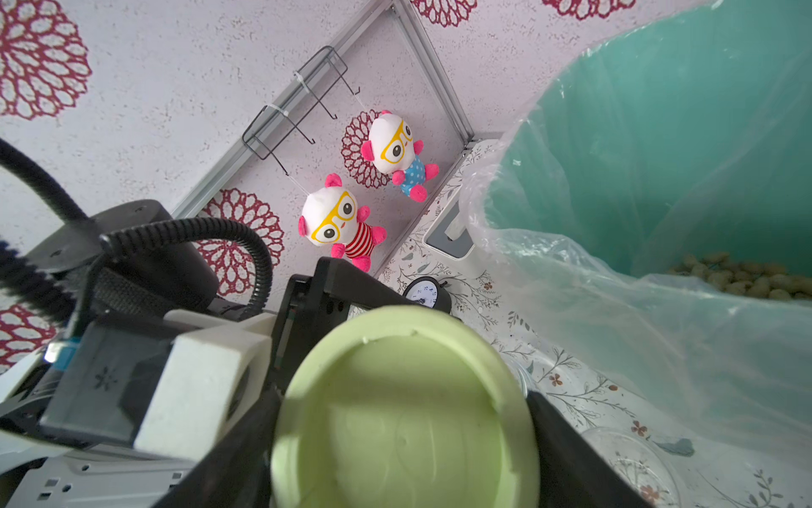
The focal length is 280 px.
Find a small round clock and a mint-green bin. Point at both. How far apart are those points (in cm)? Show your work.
Small round clock: at (424, 291), depth ≈ 51.9 cm
Mint-green bin: at (652, 163), depth ≈ 27.4 cm
Gap in the image plane ≈ 25.2 cm
Depth gap = 51.9 − 27.4 = 24.5 cm
Straight-line distance = √(gap in the image plane² + depth gap²) = √(25.2² + 24.5²) = 35.1 cm
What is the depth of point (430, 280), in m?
0.52
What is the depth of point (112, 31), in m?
0.42
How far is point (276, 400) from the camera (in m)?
0.09
